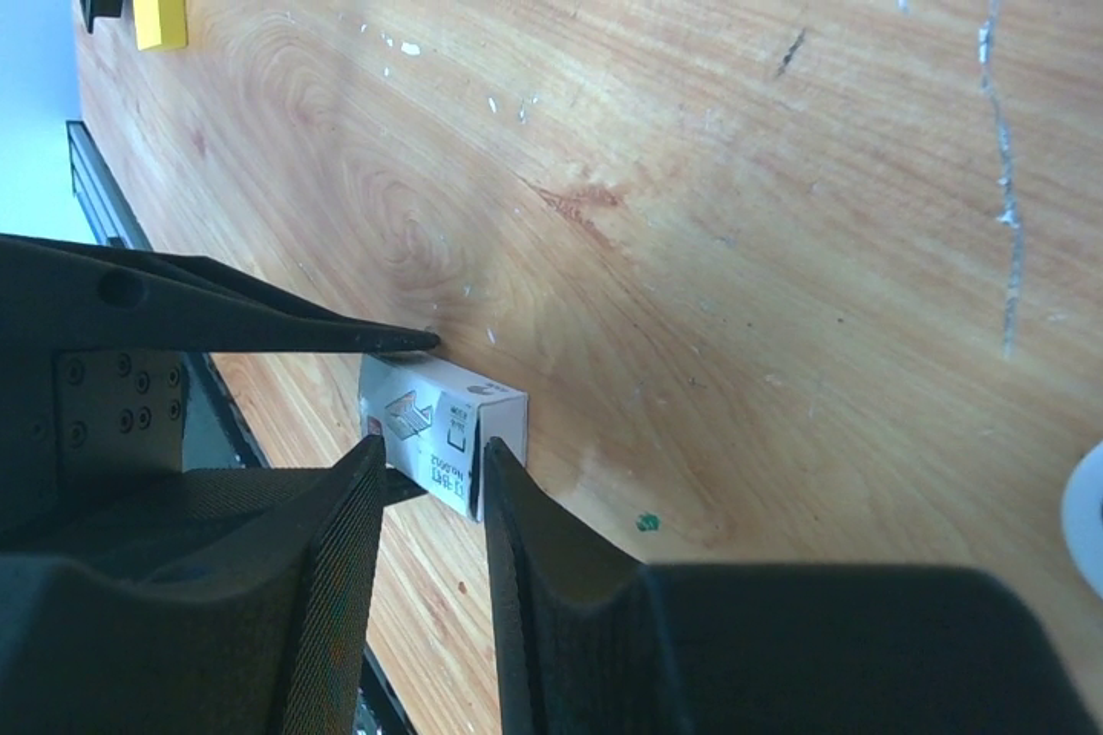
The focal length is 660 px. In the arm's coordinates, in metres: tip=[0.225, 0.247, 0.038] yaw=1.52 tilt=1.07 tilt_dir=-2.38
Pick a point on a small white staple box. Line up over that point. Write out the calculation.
Small white staple box: pixel (435, 406)
Going straight down, the gripper lands at: (462, 443)
Gap right in the image ≈ -0.010 m
Gap up in the image ≈ 0.006 m
Image right, in the arm's axes = (cos(yaw), sin(yaw)) = (cos(1.52), sin(1.52)) = (0.051, 0.999)
Image up, in the arm's axes = (-sin(yaw), cos(yaw)) = (-0.999, 0.051)
Move = gap right × image right + gap up × image up = -0.010 × (0.051, 0.999) + 0.006 × (-0.999, 0.051) = (-0.007, -0.010) m
Target = tip + move = (0.225, 0.247) + (-0.007, -0.010) = (0.218, 0.237) m
Length of the move = √((-0.007)² + (-0.010)²) = 0.012 m
Lined up before moving (within 0.02 m)? 0.012 < 0.02, so yes
